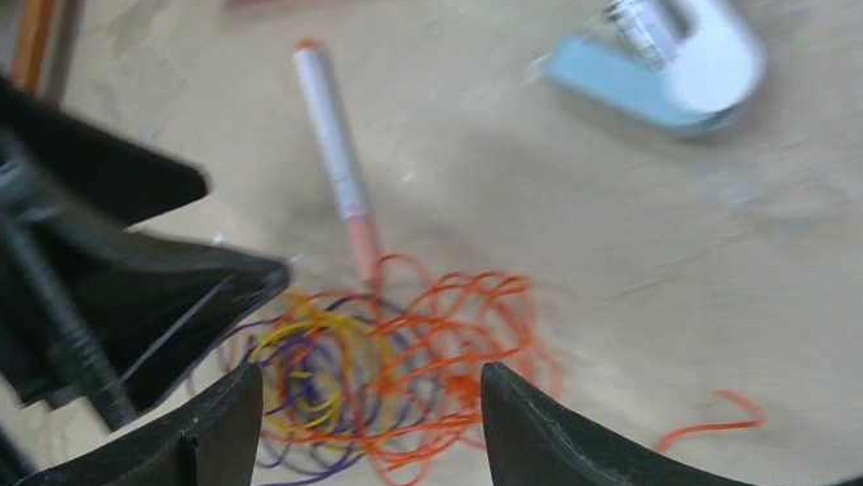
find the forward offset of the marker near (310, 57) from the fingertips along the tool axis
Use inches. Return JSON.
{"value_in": 7.3}

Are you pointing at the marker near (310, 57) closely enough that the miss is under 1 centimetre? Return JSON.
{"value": false}

